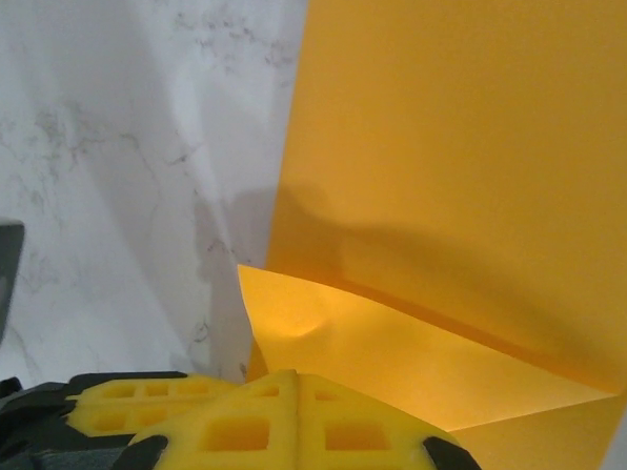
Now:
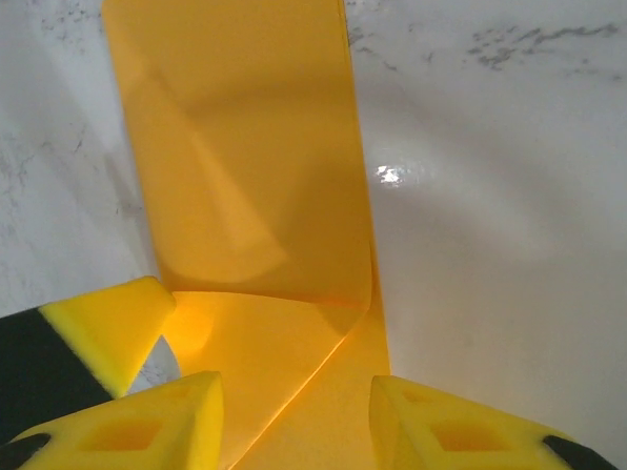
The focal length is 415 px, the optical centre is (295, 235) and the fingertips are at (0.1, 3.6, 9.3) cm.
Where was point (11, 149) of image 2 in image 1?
[71, 119]
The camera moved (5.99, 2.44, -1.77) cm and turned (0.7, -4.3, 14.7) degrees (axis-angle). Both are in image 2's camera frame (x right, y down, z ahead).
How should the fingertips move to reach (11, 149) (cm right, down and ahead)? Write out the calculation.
In image 1: (71, 119)
Lens distortion: small
With the camera's turn undone = (71, 119) rotated by (-0.7, 4.3, -14.7) degrees = (90, 183)
Shift in x = 90 − 11 = 79 px
Pixels from centre = 90 − 295 = -205 px
Depth = (focal length × move right − pixels from centre × move ahead) ÷ shift = (415 × 5.99 − (-205) × (-1.77)) ÷ 79 = (2485.85 − 362.85) ÷ 79 = 2123 ÷ 79 = 26.9 cm
Right of the camera ≈ -18.6 cm
Down from the camera ≈ -5.7 cm
From the fingertips = (right, down, depth) − fingertips = (-18.6, -5.7, 26.9) − (0.1, 3.6, 9.3) = (-18.7, -9.3, 17.6) cm
Between the fingers? no
